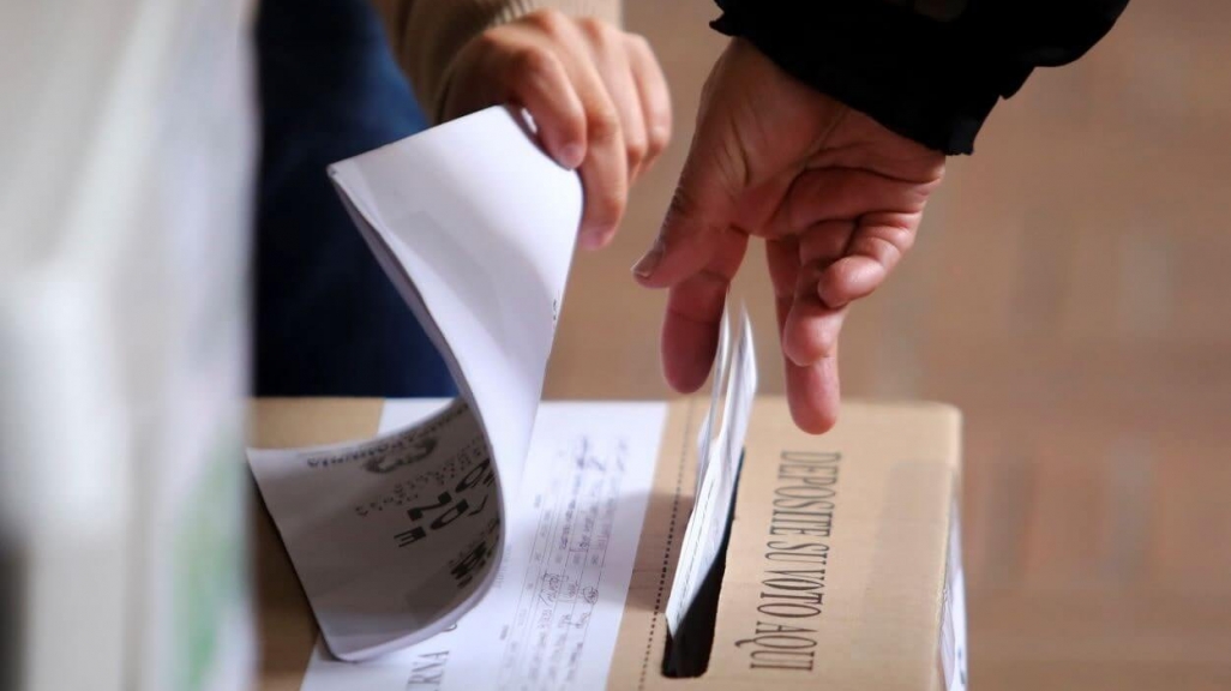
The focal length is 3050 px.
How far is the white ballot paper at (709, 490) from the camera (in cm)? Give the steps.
Edges: (739, 304), (676, 635)
Real size: about 13.0 cm
Size in pixels = sqrt((739 - 676)^2 + (635 - 304)^2) = 337 px
Depth = focal length * real size / size in pixels = 3050 * 13.0 / 337 = 117.7 cm
